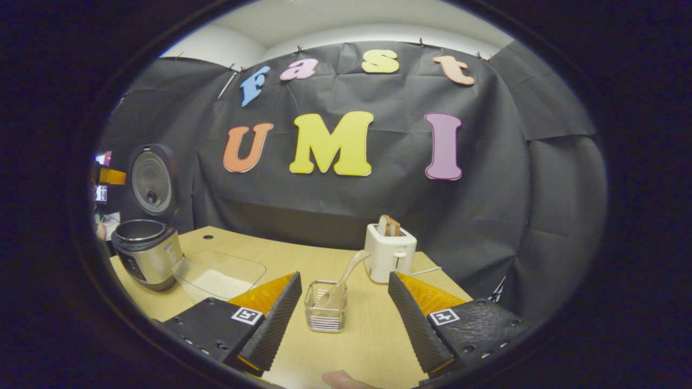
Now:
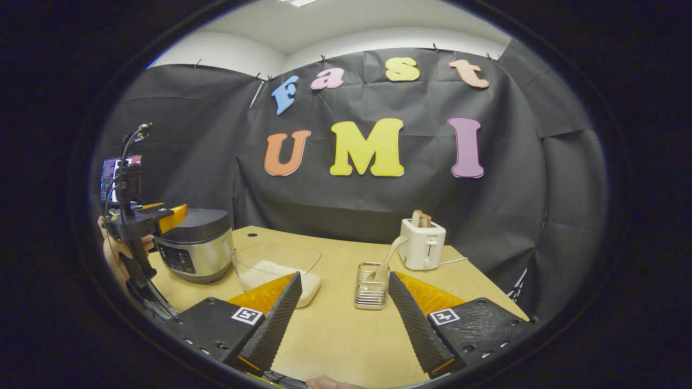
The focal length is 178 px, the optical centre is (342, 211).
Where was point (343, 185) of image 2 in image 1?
[304, 184]
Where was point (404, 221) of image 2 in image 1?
[370, 227]
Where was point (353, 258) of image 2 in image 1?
[314, 265]
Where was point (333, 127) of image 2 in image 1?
[296, 120]
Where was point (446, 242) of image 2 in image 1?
[417, 250]
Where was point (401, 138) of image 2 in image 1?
[371, 133]
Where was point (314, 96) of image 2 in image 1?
[282, 87]
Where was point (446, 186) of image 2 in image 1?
[419, 188]
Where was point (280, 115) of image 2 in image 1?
[245, 107]
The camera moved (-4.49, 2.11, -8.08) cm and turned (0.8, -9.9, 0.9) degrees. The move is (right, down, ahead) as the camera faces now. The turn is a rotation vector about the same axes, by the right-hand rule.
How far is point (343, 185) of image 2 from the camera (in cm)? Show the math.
Same point in image 1: (304, 184)
Lens distortion: small
With the camera's turn undone = (304, 184) rotated by (-0.8, 9.9, -0.9) degrees = (335, 187)
Parallax in x = 335 - 343 = -8 px, too small to triangulate
Depth by eye ≈ 81.7 cm
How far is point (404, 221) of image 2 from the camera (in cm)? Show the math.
Same point in image 1: (370, 227)
Lens distortion: small
With the camera's turn undone = (370, 227) rotated by (-0.8, 9.9, -0.9) degrees = (403, 230)
Parallax in y = 230 - 221 = 9 px, too small to triangulate
Depth by eye ≈ 65.5 cm
